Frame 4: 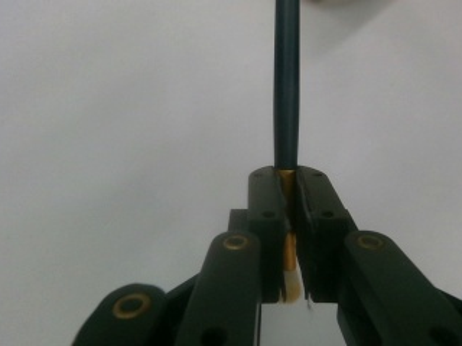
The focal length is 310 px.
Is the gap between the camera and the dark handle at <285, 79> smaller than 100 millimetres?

yes

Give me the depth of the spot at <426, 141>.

183 millimetres

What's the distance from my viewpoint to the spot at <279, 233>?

74 millimetres

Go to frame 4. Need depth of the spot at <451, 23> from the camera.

212 millimetres

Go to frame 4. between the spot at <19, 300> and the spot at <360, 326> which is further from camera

the spot at <19, 300>

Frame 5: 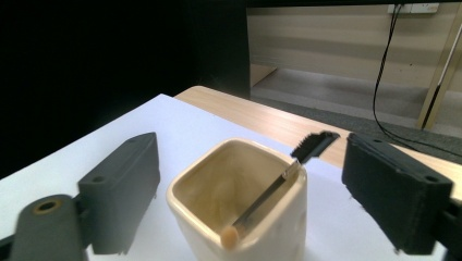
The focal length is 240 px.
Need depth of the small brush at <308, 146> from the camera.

143 millimetres

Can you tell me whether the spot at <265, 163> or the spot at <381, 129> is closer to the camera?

the spot at <265, 163>

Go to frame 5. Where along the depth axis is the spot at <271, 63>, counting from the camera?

1594 millimetres

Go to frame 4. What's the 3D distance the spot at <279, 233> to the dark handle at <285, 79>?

38 millimetres

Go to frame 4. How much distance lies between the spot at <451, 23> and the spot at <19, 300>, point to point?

308 millimetres

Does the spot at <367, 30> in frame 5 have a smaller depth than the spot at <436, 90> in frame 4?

no

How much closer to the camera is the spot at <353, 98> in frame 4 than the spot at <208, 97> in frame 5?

366 millimetres

